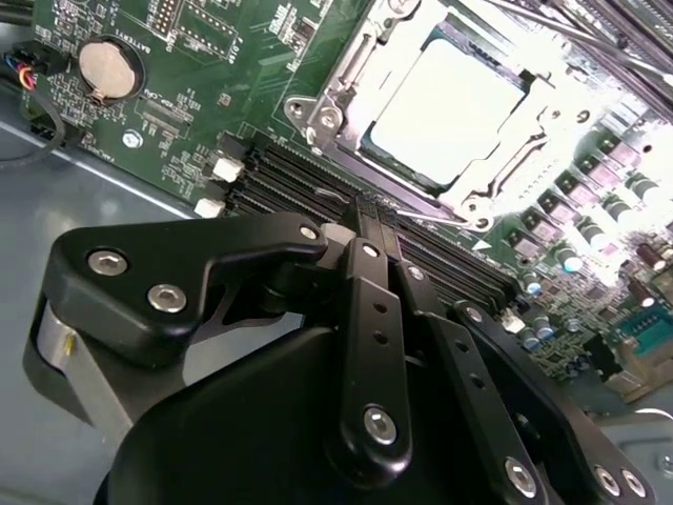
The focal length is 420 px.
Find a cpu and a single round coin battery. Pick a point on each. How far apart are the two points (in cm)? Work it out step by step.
Cpu: at (447, 105), depth ~ 15.0 cm
Single round coin battery: at (110, 68), depth ~ 15.0 cm
Difference in the image plane ~ 12.3 cm
Depth difference = 15.0 - 15.0 = 0.0 cm
Total distance = sqrt(difference in the image plane**2 + depth difference**2) = sqrt(12.3**2 + 0.0**2) = 12.3 cm
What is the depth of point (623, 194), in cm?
17.5
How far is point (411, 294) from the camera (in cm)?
11.2
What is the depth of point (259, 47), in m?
0.15
